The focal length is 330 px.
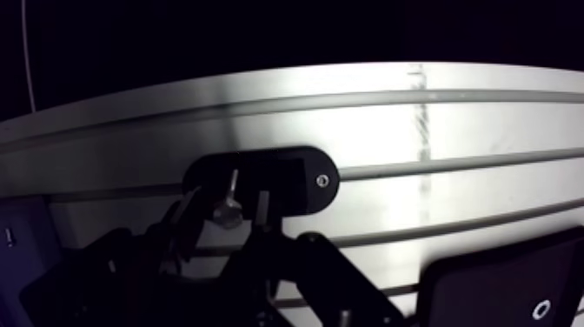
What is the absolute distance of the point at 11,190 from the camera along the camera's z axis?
0.229 meters

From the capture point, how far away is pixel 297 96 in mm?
212

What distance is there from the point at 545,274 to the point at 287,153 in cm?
27.5

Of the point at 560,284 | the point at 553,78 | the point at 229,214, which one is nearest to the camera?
the point at 229,214

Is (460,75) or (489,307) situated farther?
(489,307)

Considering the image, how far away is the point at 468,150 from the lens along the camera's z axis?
0.219 meters

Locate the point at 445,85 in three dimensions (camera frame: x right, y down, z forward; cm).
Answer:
(10.9, -6.1, 20.9)

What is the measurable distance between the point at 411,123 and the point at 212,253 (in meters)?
0.171

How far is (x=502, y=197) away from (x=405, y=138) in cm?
10.2

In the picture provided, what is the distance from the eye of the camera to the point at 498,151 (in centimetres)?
21.9

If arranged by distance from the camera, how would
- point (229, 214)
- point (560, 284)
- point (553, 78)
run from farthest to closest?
point (560, 284), point (553, 78), point (229, 214)

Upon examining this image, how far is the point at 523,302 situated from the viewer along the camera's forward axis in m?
0.247

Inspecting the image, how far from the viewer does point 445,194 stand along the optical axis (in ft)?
0.741

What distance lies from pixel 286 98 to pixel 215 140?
0.055m

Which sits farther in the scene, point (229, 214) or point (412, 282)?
point (412, 282)

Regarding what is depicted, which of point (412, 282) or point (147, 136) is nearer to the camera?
point (147, 136)

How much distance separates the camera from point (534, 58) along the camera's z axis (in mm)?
202

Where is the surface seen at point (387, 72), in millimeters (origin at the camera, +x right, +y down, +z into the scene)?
(65, -66, 208)

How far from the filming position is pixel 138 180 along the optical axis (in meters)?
0.225

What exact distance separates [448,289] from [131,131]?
0.274 metres

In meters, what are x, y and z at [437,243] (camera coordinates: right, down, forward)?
(0.115, 0.055, 0.235)

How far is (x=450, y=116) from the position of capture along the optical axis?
21.3 centimetres

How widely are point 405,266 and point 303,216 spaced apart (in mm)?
91
